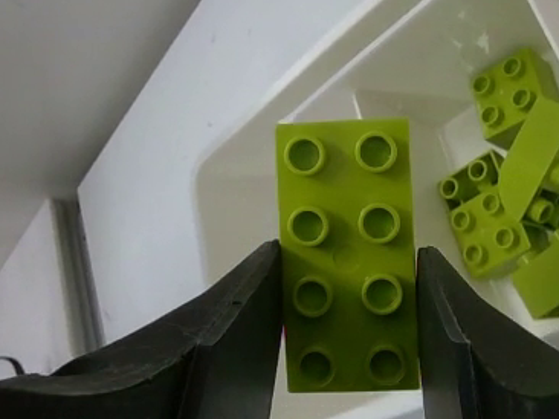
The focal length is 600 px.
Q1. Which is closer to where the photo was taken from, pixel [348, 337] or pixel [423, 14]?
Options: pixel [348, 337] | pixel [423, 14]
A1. pixel [348, 337]

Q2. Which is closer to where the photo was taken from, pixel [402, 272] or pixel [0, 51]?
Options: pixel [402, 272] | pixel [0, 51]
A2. pixel [402, 272]

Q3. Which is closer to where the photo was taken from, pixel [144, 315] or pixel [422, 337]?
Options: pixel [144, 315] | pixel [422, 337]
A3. pixel [422, 337]

